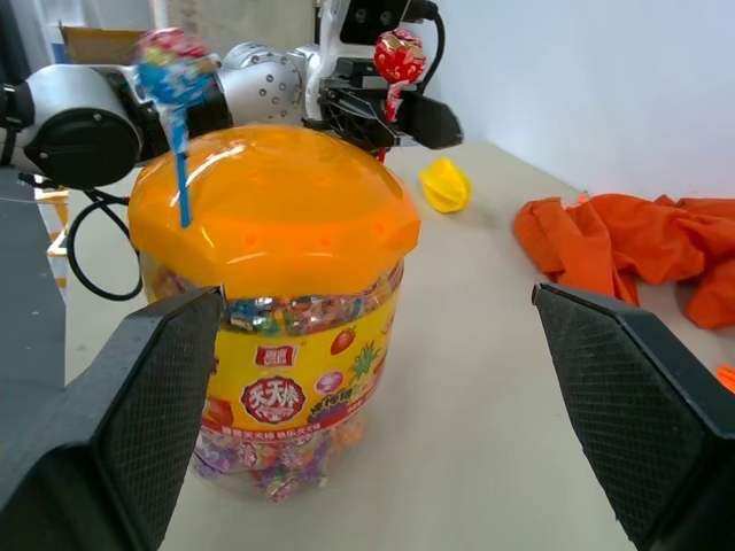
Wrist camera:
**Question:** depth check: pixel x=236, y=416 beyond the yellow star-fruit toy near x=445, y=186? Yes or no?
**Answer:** no

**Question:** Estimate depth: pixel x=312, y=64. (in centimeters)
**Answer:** Roughly 32.8 cm from the viewpoint.

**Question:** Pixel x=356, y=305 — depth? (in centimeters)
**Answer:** Its depth is about 20.4 cm.

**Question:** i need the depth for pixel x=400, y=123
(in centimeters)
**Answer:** Looks like 26.3 cm.

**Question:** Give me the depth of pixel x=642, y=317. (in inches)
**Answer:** About 2.9 in.

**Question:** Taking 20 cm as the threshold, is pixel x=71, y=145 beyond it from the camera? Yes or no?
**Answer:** yes

